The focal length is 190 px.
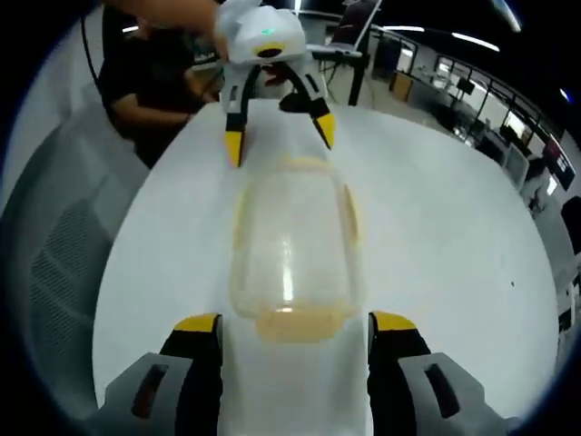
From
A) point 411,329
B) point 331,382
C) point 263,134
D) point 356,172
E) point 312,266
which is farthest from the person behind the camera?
point 263,134

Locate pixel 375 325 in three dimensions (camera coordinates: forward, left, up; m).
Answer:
(0.086, -0.044, -0.055)

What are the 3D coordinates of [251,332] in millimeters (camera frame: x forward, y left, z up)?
(127, 32, -83)

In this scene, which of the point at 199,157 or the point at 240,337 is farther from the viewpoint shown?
the point at 199,157

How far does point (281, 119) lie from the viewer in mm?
334

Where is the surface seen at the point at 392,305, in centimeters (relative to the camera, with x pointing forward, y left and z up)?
(14.4, -8.9, -7.4)

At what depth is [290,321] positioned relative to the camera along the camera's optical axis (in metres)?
0.133

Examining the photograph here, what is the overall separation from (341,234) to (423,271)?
3.95 inches

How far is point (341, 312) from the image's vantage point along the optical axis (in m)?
0.139

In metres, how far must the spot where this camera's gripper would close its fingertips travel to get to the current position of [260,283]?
0.044

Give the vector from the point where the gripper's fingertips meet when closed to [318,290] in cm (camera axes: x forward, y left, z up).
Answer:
(2.3, -0.9, 0.1)

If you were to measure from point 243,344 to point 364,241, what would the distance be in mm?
145

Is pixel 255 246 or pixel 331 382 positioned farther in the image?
pixel 255 246

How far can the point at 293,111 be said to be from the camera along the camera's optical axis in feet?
1.165

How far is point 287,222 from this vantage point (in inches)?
7.42

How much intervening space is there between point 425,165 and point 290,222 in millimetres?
292

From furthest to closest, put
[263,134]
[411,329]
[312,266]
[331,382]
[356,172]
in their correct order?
[263,134]
[356,172]
[312,266]
[331,382]
[411,329]

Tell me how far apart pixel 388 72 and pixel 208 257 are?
19.887ft

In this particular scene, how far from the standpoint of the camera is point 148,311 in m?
0.123

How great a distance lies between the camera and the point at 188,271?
152 mm

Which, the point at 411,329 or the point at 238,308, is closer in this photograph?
the point at 411,329

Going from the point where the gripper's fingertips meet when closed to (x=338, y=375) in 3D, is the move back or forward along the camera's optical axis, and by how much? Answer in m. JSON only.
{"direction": "back", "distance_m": 0.018}

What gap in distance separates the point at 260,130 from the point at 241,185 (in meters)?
0.145

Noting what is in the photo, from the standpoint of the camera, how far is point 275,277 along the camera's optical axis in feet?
0.507

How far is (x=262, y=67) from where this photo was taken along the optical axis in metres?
0.175

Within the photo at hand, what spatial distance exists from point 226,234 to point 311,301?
0.100m

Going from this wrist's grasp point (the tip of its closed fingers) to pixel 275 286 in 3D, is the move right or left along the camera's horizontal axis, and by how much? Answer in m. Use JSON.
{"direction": "left", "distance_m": 0.025}
